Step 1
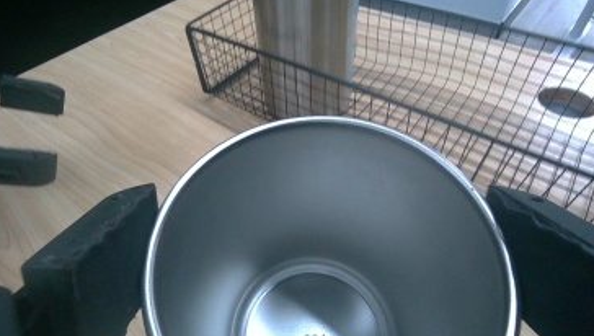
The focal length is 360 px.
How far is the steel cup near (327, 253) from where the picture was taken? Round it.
The camera's distance to the steel cup near (327, 253) comes out to 11 centimetres.
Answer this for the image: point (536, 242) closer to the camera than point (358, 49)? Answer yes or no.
Yes.
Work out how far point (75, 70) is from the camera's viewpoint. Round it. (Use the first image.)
Looking through the camera, point (75, 70) is about 45 centimetres away.
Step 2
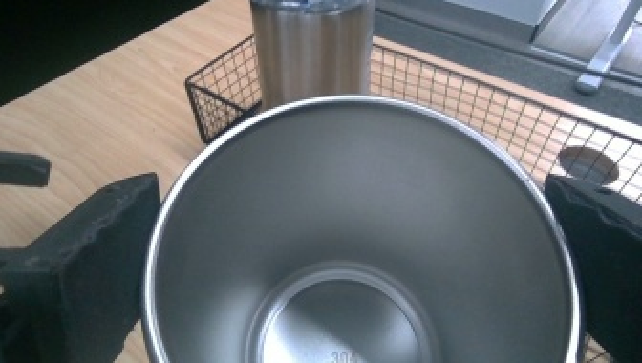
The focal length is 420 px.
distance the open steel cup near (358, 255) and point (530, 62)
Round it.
The open steel cup near (358, 255) and point (530, 62) sit about 174 centimetres from each other.
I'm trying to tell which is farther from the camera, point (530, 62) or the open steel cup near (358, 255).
Ranking point (530, 62) and the open steel cup near (358, 255) by depth, the farther comes out as point (530, 62).
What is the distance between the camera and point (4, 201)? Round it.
From the viewpoint of this photo, point (4, 201) is 37 centimetres away.
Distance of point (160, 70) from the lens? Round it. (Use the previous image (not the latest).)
Point (160, 70) has a depth from the camera of 43 centimetres.
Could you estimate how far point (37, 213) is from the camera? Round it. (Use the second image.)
Point (37, 213) appears at a camera distance of 36 centimetres.
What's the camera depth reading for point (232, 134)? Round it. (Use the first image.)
In camera coordinates, point (232, 134) has a depth of 34 centimetres.
